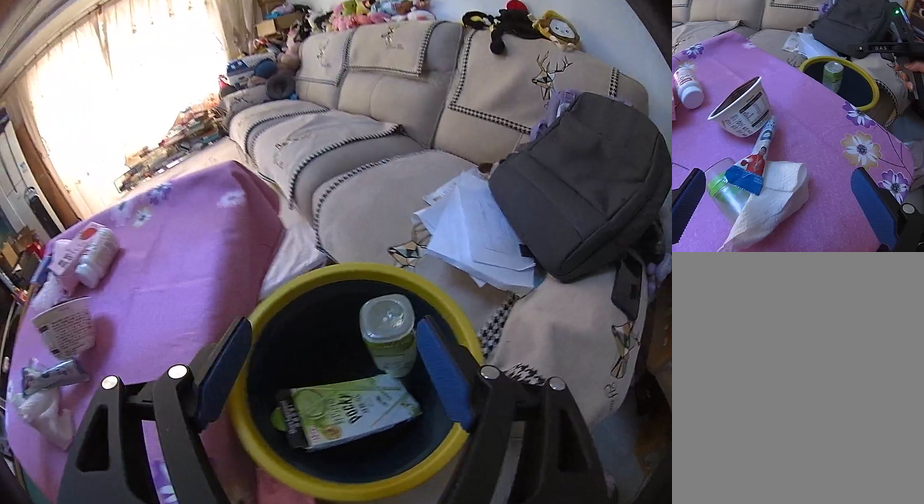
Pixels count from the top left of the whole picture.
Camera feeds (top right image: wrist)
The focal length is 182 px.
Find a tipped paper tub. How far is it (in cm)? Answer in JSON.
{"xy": [742, 109], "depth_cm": 22.1}
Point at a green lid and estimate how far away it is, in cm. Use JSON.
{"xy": [716, 185], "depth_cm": 18.4}
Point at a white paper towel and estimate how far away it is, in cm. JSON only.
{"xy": [775, 206], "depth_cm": 16.4}
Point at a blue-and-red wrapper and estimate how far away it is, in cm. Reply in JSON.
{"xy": [757, 162], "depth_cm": 18.7}
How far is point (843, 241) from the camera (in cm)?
18.2
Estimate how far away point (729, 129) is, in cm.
24.2
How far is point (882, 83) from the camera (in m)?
0.576
